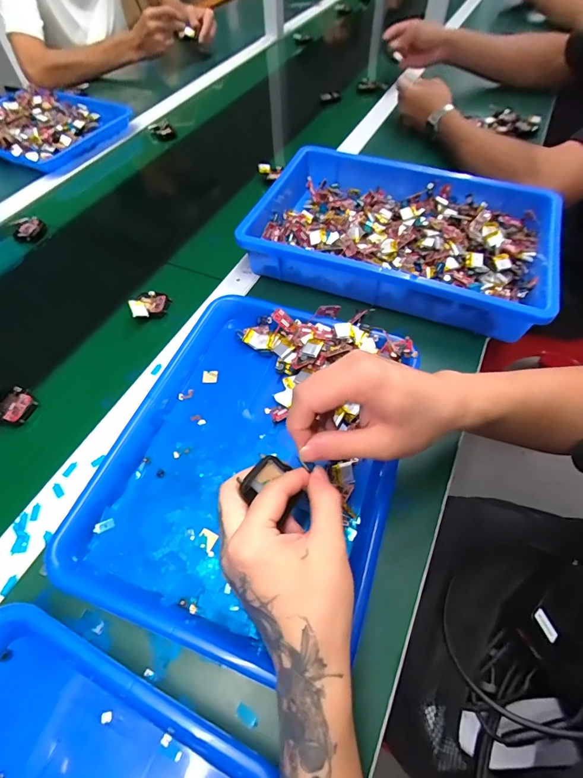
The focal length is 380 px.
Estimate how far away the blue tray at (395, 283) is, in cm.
51.4
